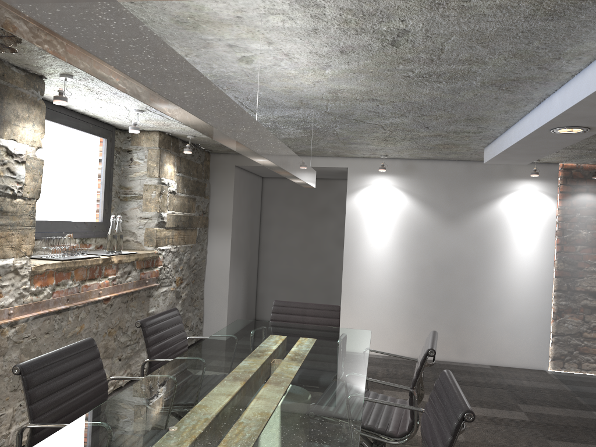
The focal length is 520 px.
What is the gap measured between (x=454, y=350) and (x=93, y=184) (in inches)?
155

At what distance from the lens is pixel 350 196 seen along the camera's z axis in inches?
224

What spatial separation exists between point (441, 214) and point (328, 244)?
6.43 ft

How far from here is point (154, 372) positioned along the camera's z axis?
222cm

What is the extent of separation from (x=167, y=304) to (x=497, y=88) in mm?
3484

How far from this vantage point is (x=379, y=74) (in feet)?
8.47

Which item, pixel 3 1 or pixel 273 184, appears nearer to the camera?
pixel 3 1

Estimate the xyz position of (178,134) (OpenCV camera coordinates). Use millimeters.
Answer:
(-1108, -822, 4782)

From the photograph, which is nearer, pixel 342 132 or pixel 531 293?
pixel 342 132

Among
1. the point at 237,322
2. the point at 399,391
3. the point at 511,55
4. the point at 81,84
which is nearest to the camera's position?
the point at 511,55

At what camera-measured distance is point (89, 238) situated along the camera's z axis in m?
4.22

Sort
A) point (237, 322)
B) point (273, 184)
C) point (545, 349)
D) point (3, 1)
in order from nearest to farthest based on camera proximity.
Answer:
point (3, 1), point (237, 322), point (545, 349), point (273, 184)

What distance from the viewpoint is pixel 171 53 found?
3.59 feet

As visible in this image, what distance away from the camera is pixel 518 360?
17.7ft

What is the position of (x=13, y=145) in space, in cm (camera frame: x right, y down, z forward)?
(-154, -42, 279)

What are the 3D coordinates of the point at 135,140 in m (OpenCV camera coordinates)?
(-1.46, -0.75, 4.65)

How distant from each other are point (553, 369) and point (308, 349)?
3.58 metres

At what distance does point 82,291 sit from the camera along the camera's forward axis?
348cm

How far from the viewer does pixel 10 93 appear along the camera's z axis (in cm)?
274

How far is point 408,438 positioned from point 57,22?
2.23 meters

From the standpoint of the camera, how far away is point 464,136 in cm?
413

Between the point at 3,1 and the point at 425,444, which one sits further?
the point at 425,444

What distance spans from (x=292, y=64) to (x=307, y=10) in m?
0.64
